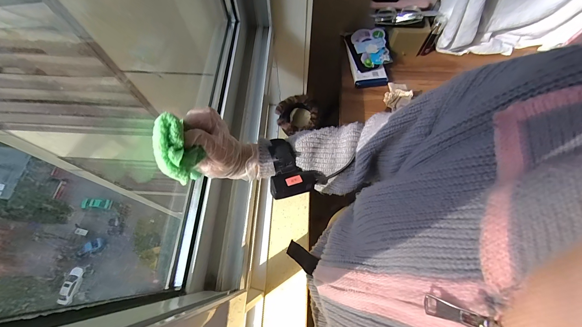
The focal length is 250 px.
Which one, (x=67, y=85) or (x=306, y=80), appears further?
(x=67, y=85)

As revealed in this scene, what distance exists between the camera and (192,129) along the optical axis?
11.79 inches

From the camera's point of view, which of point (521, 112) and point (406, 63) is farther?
point (406, 63)

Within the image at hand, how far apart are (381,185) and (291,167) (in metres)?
0.16

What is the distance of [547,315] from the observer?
0.13 metres

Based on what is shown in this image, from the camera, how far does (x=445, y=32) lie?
0.82m

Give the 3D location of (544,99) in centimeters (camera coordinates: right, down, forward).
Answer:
(16.8, -4.2, 16.7)

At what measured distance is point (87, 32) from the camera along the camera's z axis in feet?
3.18

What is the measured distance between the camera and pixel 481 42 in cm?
91.5

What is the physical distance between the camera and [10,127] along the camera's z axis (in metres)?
1.78

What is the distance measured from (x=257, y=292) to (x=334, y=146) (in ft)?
1.86

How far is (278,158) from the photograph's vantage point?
1.288 feet

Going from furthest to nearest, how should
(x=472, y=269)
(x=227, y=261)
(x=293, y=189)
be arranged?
(x=227, y=261) → (x=293, y=189) → (x=472, y=269)

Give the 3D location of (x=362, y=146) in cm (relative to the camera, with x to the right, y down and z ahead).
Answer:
(10.0, -2.4, 35.0)

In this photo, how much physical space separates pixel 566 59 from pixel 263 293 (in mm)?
789

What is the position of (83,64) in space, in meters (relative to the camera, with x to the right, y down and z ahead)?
(-1.025, -0.491, 1.242)

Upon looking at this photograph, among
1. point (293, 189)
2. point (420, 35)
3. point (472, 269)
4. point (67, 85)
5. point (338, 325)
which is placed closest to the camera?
point (472, 269)

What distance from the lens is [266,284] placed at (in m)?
0.77

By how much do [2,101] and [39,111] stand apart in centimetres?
16.3

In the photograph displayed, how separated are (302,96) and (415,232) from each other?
796 mm

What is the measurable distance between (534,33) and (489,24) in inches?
7.54

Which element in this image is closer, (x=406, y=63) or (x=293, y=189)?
(x=293, y=189)

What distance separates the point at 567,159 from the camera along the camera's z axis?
0.448 ft
